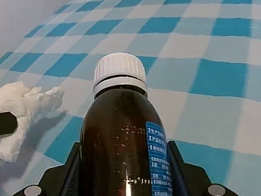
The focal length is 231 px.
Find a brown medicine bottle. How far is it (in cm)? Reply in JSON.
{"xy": [125, 191], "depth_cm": 7.9}
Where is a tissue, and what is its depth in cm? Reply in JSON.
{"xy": [23, 111], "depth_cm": 19.2}
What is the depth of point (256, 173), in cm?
14.2
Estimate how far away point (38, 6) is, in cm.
77.1
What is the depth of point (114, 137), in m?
0.094
